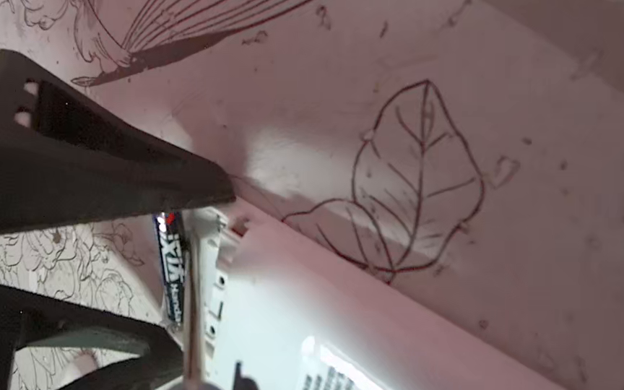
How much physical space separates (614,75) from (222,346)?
10.6 centimetres

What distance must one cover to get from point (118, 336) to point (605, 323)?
13.7 cm

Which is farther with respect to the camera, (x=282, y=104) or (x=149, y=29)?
(x=149, y=29)

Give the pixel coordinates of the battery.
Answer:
(170, 267)

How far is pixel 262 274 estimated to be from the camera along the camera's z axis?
13.5 centimetres

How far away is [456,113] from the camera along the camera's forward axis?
114 mm

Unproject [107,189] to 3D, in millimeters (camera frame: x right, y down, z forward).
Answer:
(-50, -1, 113)

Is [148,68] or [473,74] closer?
[473,74]

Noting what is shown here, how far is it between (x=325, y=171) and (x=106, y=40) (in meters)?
0.109

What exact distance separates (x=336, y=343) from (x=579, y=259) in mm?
50

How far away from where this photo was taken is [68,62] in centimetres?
19.7

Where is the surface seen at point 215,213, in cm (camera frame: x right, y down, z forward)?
(-3.1, 0.5, 15.0)

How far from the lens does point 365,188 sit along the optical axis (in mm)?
129

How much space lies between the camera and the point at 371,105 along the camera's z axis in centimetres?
12.4

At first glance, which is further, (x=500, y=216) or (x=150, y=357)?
(x=150, y=357)

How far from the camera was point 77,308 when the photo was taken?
17.3cm

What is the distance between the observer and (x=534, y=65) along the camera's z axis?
0.105 m

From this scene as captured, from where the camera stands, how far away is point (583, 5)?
99mm
